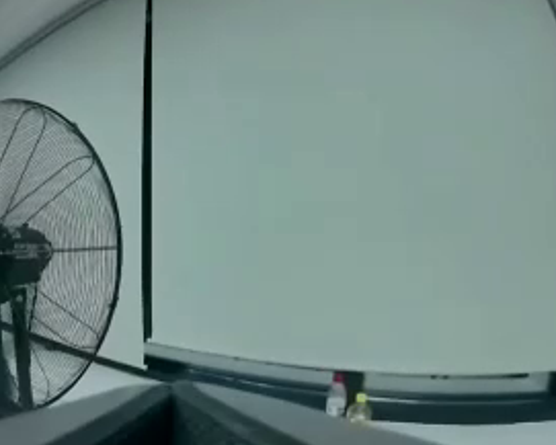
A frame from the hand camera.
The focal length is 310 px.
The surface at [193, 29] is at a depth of 1.28 m.
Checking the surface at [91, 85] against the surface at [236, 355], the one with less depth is the surface at [236, 355].
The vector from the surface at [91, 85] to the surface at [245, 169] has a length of 1.05 m.
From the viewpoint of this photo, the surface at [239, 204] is 1.19 m away.
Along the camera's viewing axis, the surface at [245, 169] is 1.19 m out.
